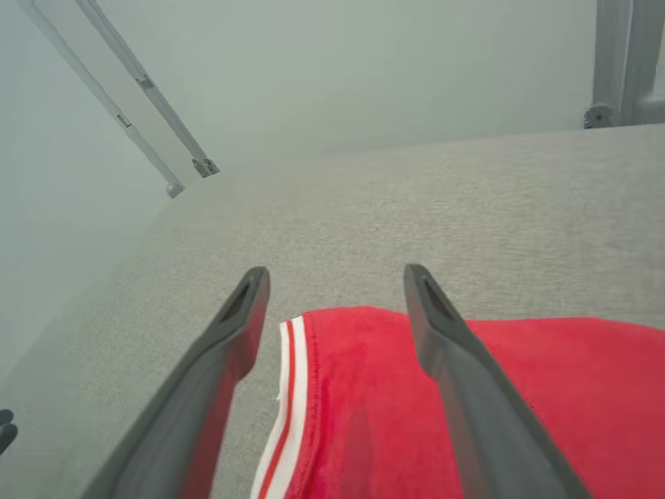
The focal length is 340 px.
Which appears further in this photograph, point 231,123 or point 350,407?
point 231,123

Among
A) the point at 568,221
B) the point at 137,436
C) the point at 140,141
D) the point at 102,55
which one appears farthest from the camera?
the point at 140,141

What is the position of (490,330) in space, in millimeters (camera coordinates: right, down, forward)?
(83, 43, 182)

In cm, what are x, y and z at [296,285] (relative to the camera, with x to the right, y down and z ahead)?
(-2.9, 2.8, 26.7)

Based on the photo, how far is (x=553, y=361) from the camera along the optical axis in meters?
0.154

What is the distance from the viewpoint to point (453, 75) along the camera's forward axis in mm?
563

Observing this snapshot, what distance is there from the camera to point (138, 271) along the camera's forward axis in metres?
0.390

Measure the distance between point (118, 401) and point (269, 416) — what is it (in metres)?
0.147

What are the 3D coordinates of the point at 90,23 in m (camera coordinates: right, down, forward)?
(-0.547, -0.512, 0.723)

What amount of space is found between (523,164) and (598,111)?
1.225 feet

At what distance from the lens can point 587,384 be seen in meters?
0.143

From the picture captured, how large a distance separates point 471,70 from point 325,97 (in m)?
0.285

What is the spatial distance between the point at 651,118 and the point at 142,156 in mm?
1123

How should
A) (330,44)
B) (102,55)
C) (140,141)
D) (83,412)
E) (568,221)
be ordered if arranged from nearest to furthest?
(568,221) < (83,412) < (330,44) < (102,55) < (140,141)

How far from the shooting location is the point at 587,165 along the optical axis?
9.70 inches

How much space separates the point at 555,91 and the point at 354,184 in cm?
40.5

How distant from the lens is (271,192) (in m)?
0.391

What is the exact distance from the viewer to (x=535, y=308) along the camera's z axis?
184 mm

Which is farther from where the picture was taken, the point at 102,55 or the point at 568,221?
the point at 102,55

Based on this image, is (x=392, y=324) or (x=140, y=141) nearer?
(x=392, y=324)

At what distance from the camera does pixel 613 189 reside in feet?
0.727

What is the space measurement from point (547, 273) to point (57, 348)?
1.522ft

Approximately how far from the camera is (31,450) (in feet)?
0.895
